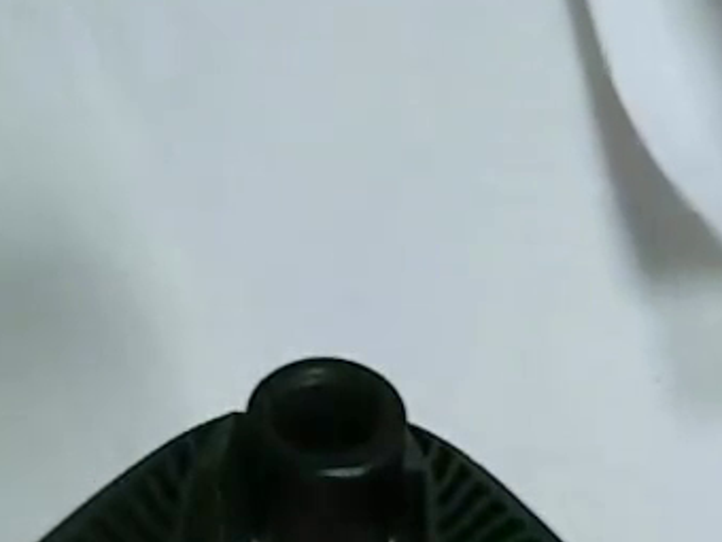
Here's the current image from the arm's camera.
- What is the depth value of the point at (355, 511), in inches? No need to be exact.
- 5 inches
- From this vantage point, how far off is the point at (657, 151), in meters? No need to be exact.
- 0.20 meters
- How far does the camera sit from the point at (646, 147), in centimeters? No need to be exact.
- 21 centimeters
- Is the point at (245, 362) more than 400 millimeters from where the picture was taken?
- no
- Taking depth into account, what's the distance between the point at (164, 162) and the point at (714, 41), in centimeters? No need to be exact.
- 12 centimeters
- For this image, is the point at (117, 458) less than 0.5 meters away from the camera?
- yes
